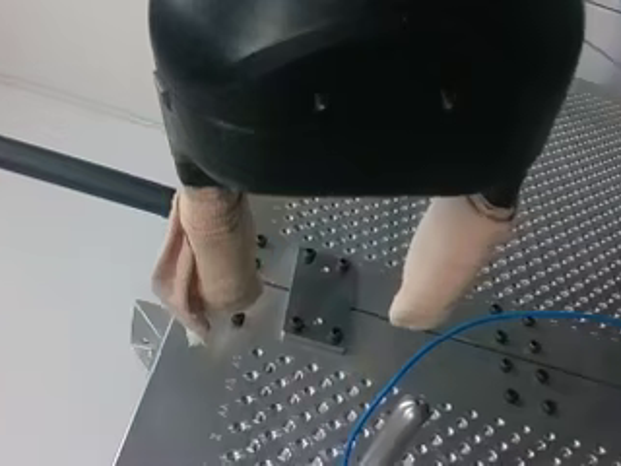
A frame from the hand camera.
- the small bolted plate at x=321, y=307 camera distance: 45.1cm
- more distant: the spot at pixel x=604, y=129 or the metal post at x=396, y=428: the spot at pixel x=604, y=129
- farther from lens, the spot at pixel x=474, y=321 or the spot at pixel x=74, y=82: the spot at pixel x=74, y=82
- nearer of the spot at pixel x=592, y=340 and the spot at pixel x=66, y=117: the spot at pixel x=592, y=340
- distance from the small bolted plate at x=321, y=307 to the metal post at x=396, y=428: 23.7cm
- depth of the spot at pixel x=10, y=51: 168.8cm
